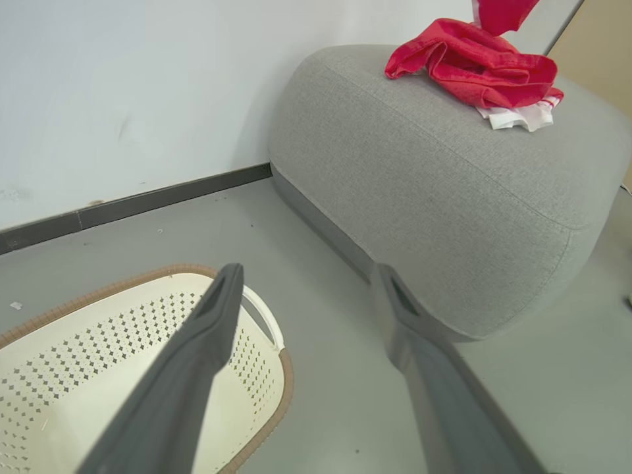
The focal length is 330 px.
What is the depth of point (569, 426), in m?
0.575
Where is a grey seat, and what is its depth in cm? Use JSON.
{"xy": [461, 201], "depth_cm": 42.3}
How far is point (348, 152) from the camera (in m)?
0.517
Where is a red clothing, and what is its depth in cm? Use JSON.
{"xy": [494, 76], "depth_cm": 45.8}
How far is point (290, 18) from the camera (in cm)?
55.1
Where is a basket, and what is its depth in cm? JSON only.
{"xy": [34, 394], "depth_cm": 34.4}
